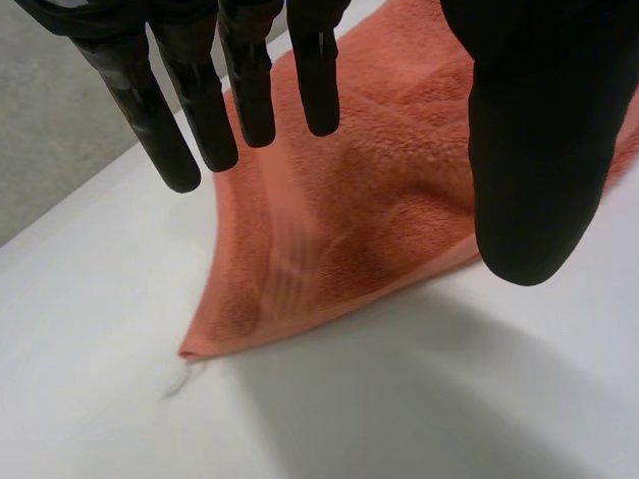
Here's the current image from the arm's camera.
| distance from camera to pixel column 77, row 271 | 14 inches |
| pixel column 99, row 362 depth from viewpoint | 9 inches |
| pixel column 236, row 397 depth (from camera) | 7 inches |
| pixel column 6, row 213 distance from viewpoint | 24 inches |
| pixel column 155, row 271 camera depth | 11 inches |
